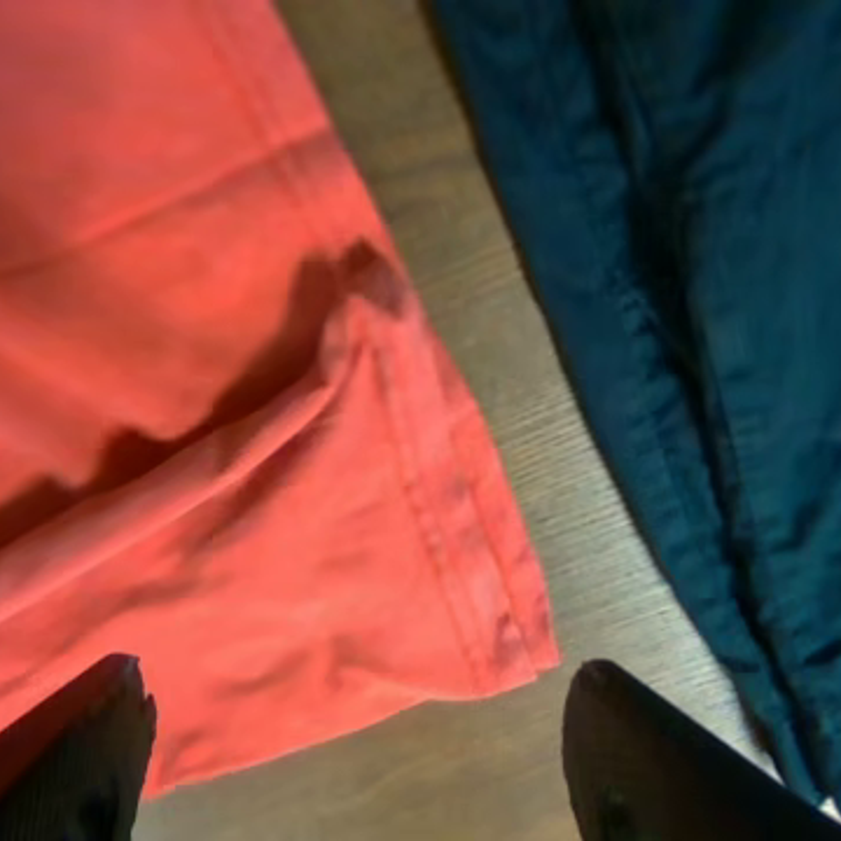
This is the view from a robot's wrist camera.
Looking through the wrist camera, the vertical separation between the gripper's forward line and the navy garment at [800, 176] is 48mm up.
The along-axis distance from the fingertips to the navy garment works out to 127mm.
The side offset from the fingertips to the navy garment works out to 111mm to the right.
